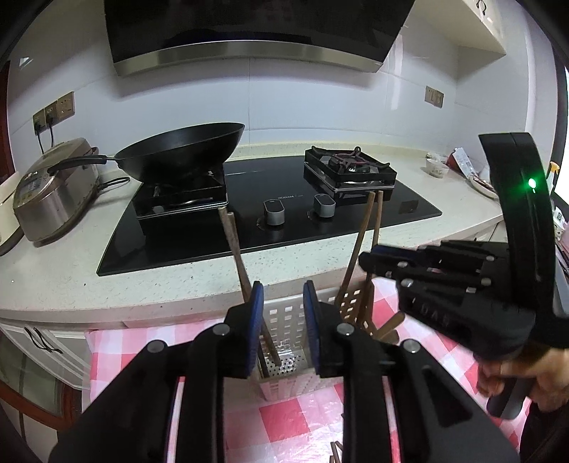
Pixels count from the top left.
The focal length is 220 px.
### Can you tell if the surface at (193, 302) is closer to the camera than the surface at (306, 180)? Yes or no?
yes

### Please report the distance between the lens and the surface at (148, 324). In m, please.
The camera depth at the surface at (148, 324) is 0.314 metres.

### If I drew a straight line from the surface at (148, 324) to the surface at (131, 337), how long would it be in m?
The real-world distance between the surface at (148, 324) and the surface at (131, 337) is approximately 0.048 metres.

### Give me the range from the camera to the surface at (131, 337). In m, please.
The camera is separated from the surface at (131, 337) by 0.294 metres.

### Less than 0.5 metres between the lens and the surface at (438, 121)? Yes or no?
no

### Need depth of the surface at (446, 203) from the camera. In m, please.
The surface at (446, 203) appears at a camera distance of 0.543 metres.

